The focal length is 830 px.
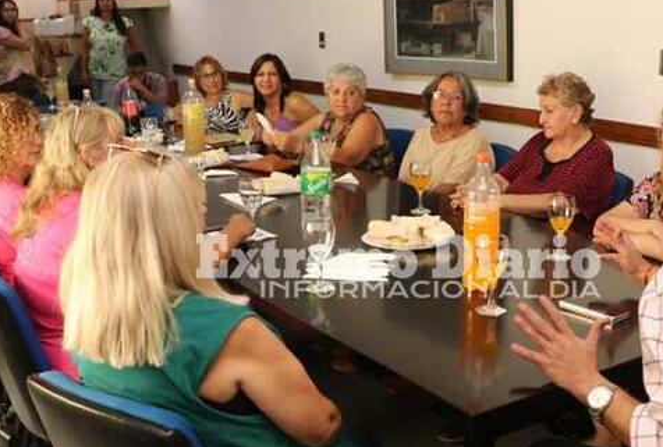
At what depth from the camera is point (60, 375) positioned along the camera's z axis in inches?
55.2

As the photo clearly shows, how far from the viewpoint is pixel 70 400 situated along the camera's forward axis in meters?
1.28

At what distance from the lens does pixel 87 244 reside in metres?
1.41

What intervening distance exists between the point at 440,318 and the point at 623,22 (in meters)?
2.19

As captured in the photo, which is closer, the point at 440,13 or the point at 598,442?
the point at 598,442

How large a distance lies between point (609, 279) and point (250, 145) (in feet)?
7.69

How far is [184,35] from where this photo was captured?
292 inches

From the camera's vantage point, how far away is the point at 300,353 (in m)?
2.52

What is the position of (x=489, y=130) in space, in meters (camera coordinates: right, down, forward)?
(0.81, -0.48, 4.22)

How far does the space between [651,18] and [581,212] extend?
0.98m

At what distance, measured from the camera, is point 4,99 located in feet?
9.04

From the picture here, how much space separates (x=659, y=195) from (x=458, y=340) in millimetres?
1288

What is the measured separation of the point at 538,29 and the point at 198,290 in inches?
113

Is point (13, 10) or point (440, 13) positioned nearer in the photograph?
point (440, 13)

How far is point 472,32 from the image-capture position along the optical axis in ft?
13.8

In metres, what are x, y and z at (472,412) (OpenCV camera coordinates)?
(0.23, 0.31, 1.33)

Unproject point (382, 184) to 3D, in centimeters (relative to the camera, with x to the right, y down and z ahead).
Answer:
(19, -15, 313)

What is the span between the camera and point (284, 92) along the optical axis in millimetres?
4681

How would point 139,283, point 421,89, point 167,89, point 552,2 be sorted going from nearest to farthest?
point 139,283 < point 552,2 < point 421,89 < point 167,89

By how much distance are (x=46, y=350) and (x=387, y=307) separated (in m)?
0.98

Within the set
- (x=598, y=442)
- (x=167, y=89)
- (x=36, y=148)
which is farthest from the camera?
(x=167, y=89)

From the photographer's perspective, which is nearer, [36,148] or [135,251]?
[135,251]

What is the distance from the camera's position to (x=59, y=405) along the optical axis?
131 cm
